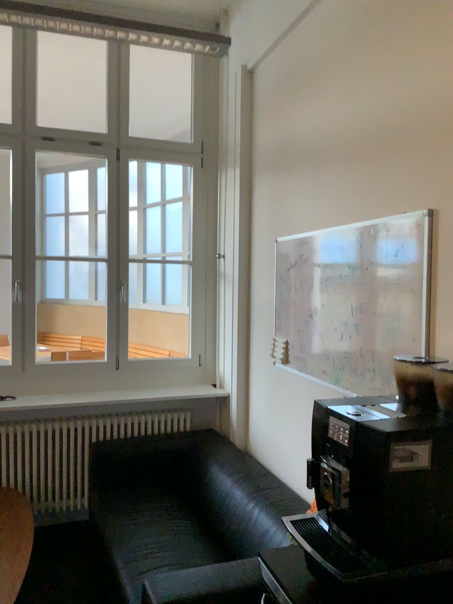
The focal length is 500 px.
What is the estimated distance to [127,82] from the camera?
3.58 m

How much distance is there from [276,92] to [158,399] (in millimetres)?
2088

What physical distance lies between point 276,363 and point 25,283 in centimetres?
178

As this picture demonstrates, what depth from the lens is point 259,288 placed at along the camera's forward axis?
9.97 ft

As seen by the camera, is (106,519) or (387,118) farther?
(106,519)

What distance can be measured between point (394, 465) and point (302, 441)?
1.27 m

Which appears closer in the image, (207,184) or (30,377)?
(30,377)

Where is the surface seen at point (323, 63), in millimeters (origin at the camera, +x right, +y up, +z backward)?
(440, 1044, -2262)

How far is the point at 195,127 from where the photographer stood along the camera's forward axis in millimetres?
3787

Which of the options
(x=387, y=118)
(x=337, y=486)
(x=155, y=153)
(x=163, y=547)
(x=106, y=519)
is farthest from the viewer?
(x=155, y=153)

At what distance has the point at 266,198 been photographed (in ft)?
9.58

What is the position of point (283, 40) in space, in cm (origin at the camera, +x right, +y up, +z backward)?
(30, 135, -265)

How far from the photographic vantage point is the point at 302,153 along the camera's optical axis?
2473 millimetres

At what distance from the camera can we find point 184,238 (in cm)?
386

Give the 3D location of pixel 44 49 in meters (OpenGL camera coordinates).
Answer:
(-1.43, 1.94, -3.96)

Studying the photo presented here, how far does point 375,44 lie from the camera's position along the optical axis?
1873mm

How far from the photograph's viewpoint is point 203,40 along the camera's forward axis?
2.39 metres

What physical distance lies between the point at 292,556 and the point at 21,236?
2587 mm

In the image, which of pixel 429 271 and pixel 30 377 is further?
pixel 30 377

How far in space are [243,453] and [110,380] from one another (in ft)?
3.63

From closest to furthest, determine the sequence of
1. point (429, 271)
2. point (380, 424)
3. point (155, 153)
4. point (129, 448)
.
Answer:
point (380, 424), point (429, 271), point (129, 448), point (155, 153)

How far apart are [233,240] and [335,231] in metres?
1.19

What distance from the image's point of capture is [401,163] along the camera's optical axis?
1.74 metres
